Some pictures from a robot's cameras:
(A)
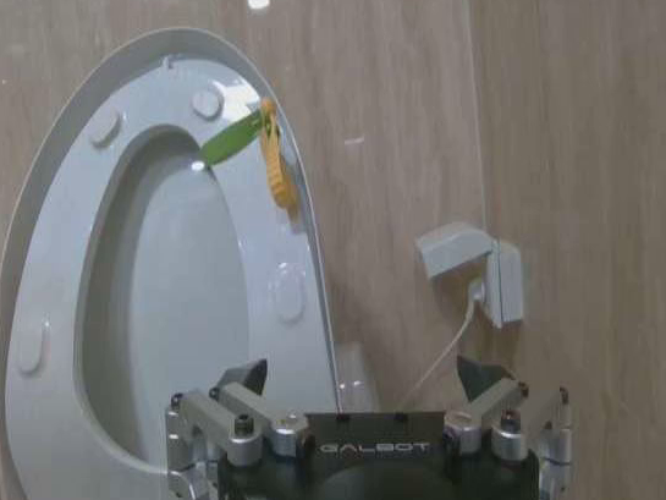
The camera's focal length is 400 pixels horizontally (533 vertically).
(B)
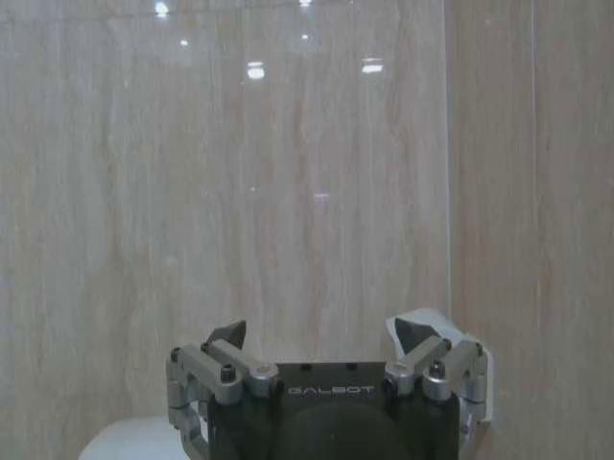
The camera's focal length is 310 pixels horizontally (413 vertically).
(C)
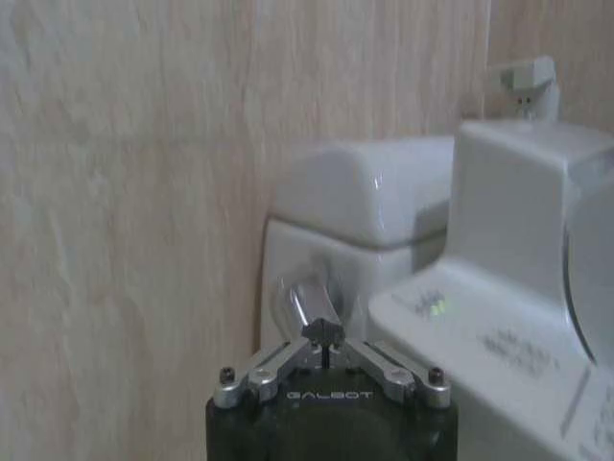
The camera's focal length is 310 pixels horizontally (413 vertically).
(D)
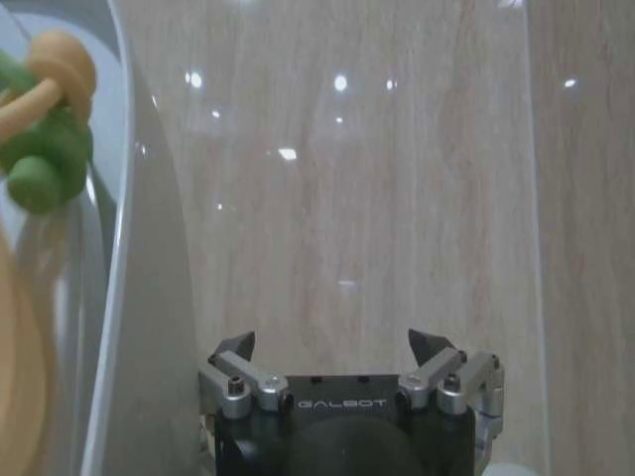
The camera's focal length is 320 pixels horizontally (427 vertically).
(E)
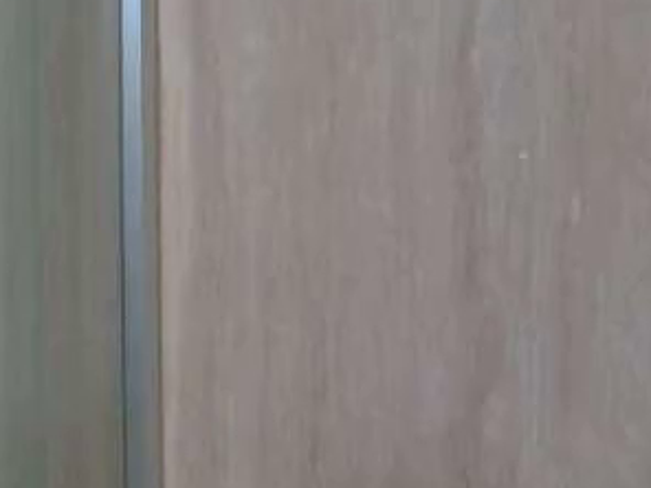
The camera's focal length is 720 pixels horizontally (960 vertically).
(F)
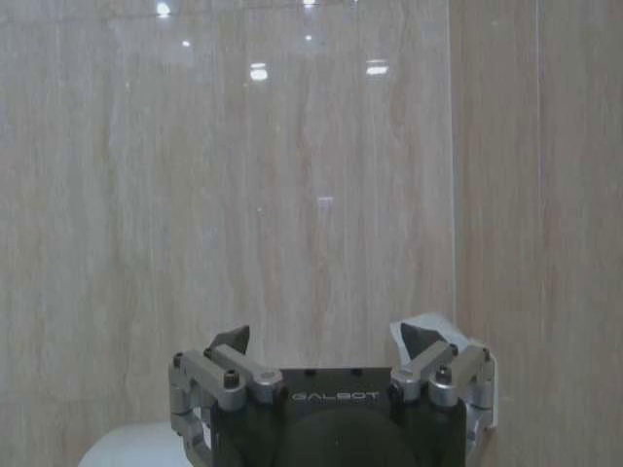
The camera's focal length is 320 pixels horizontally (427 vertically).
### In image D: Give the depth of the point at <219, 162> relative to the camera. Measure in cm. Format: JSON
{"answer_cm": 60.4}

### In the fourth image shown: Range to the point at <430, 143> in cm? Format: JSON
{"answer_cm": 59.7}

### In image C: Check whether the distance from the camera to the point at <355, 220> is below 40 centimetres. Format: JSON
{"answer": true}

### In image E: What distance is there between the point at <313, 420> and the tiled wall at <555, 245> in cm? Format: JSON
{"answer_cm": 31.1}

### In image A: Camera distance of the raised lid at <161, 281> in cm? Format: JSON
{"answer_cm": 52.1}

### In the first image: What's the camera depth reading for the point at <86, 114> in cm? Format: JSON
{"answer_cm": 53.5}

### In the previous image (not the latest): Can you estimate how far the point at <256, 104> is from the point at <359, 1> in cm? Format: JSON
{"answer_cm": 14.6}

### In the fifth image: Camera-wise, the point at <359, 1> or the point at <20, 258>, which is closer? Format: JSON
{"answer": "point at <20, 258>"}

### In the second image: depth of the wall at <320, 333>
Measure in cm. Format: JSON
{"answer_cm": 64.3}

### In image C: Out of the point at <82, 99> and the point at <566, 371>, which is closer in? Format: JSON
{"answer": "point at <566, 371>"}

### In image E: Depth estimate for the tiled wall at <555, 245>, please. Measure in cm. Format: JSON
{"answer_cm": 78.9}

